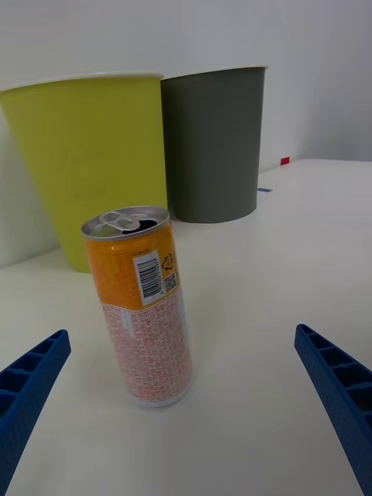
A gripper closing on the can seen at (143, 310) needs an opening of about 4.9 cm.
